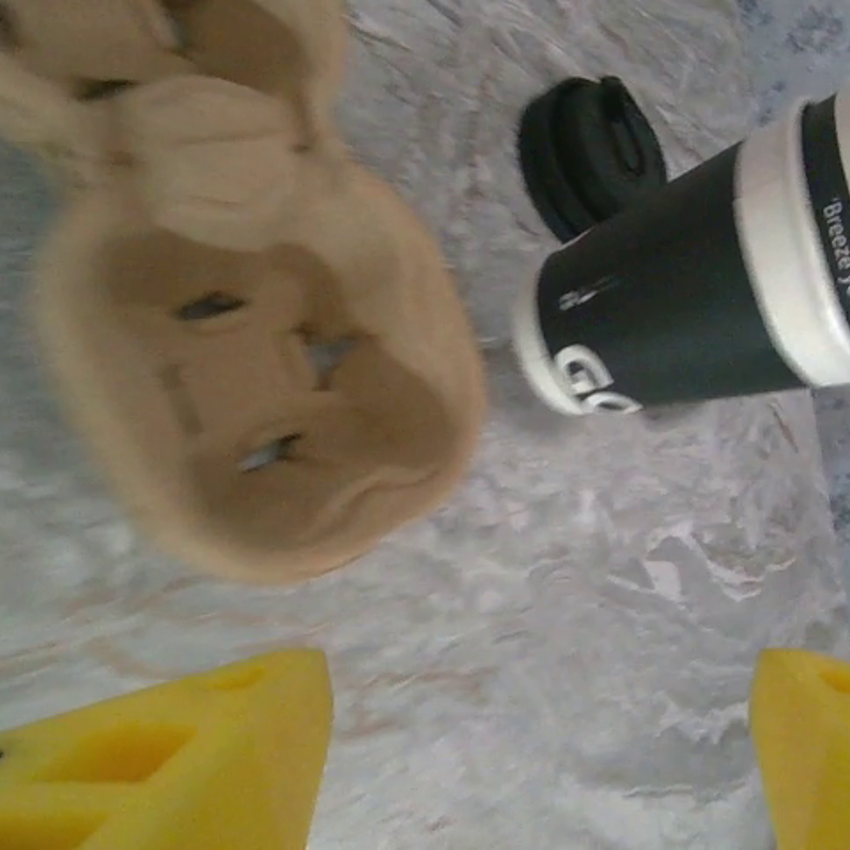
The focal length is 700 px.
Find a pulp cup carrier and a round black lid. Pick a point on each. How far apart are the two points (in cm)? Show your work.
Pulp cup carrier: at (239, 372), depth ≈ 20.6 cm
Round black lid: at (588, 151), depth ≈ 32.1 cm
Gap in the image plane ≈ 15.9 cm
Depth gap = 32.1 - 20.6 = 11.5 cm
Straight-line distance = √(gap in the image plane² + depth gap²) = √(15.9² + 11.5²) = 19.6 cm
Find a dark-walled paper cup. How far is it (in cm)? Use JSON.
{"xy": [702, 300], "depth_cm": 19.9}
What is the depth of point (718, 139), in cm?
48.9
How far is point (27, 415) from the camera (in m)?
0.180
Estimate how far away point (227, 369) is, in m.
0.203
